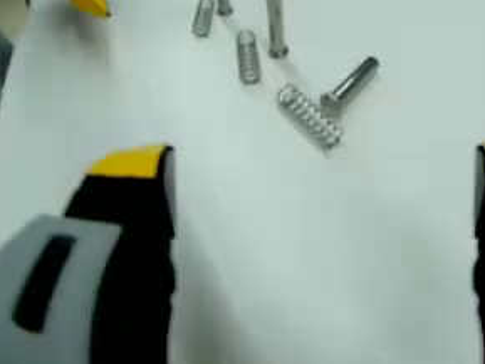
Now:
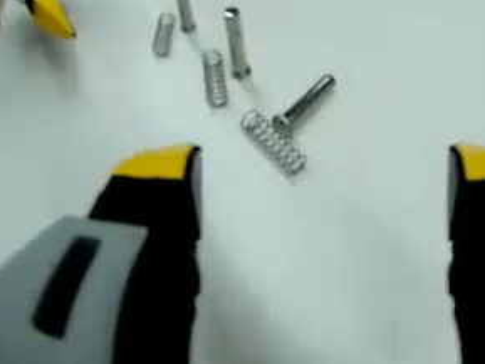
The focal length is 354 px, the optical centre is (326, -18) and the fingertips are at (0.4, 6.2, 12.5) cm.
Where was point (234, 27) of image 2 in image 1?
[274, 6]
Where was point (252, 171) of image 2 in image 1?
[285, 145]
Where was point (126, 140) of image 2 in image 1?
[154, 114]
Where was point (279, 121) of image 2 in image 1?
[326, 98]
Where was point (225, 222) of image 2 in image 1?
[250, 197]
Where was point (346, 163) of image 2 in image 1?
[382, 142]
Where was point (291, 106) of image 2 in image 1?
[338, 84]
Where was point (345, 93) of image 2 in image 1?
[386, 75]
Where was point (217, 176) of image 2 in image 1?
[249, 149]
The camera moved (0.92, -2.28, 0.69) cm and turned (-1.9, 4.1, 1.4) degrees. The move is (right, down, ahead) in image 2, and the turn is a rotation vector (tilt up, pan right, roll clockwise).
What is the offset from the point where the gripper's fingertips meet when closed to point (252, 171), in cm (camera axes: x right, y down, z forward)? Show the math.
In image 1: (285, 145)
Lens distortion: too large to triangulate
Depth by eye ≈ 18.7 cm
Right of the camera ≈ -4.5 cm
Down from the camera ≈ 11.4 cm
Offset = (right, down, depth) − fingertips = (-4.5, 11.4, 18.7) − (0.4, 6.2, 12.5) = (-4.9, 5.2, 6.2) cm
If I closed now, would that point be between the fingertips? no
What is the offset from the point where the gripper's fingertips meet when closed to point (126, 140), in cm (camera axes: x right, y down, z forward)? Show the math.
In image 1: (154, 114)
Lens distortion: too large to triangulate
Depth by eye ≈ 19.5 cm
Right of the camera ≈ -13.6 cm
Down from the camera ≈ 10.7 cm
Offset = (right, down, depth) − fingertips = (-13.6, 10.7, 19.5) − (0.4, 6.2, 12.5) = (-14.0, 4.5, 7.0) cm
If I closed now, would that point be between the fingertips? no
